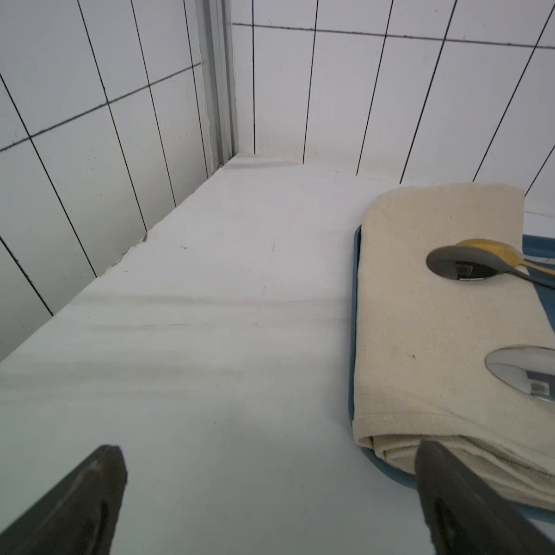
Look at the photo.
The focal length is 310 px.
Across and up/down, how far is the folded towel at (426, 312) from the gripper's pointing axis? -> Right: 12.3 centimetres, down: 3.6 centimetres.
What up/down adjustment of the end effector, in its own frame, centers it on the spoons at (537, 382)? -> Down: 5.0 centimetres.
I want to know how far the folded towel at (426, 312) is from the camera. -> 22.7 centimetres.
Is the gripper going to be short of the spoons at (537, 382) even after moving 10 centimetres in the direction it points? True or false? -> False.
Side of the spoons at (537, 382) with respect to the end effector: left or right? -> Right.
